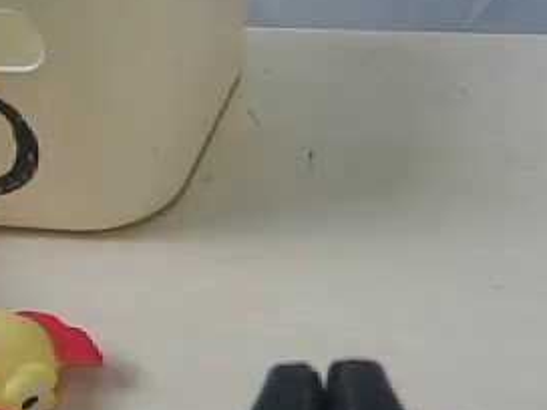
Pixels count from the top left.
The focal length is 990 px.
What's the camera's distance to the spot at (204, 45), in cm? 51.6 cm
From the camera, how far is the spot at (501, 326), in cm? 41.9 cm
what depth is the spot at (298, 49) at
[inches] 26.2 in
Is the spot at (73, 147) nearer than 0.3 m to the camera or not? No
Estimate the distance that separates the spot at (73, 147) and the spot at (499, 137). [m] 0.239 m
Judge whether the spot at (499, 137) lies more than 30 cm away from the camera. Yes
